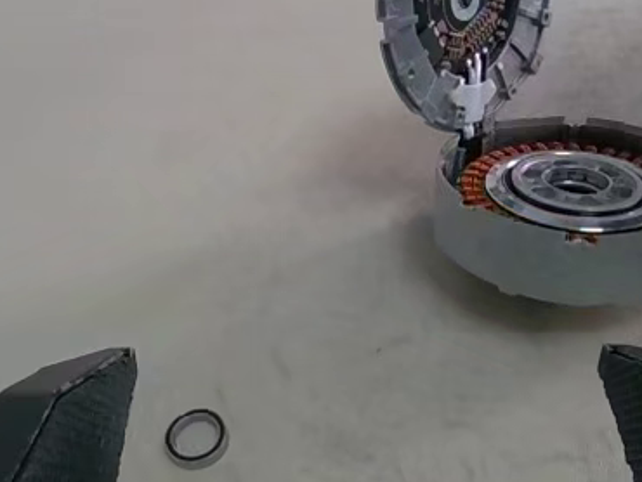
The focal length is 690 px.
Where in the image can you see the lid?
(465,2)

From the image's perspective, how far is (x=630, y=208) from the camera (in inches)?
8.85

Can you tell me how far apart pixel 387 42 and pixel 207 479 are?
5.96 inches

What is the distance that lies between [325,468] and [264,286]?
0.083 meters

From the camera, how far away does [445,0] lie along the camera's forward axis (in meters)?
0.237

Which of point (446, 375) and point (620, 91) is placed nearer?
point (446, 375)

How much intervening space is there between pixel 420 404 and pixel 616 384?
0.118 m

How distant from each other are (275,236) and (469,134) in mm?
86

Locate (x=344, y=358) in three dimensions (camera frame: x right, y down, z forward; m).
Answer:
(0.008, 0.040, 0.231)

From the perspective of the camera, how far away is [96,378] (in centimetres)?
8.4

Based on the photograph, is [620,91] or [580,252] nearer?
[580,252]

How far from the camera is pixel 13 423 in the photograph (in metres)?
0.067

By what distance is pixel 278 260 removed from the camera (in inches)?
10.68

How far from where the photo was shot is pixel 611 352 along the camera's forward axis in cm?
10.2

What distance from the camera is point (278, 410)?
0.218 metres

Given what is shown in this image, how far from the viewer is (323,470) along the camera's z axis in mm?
200

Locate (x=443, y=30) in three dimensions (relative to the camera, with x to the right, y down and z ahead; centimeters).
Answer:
(4.1, -7.1, 24.1)
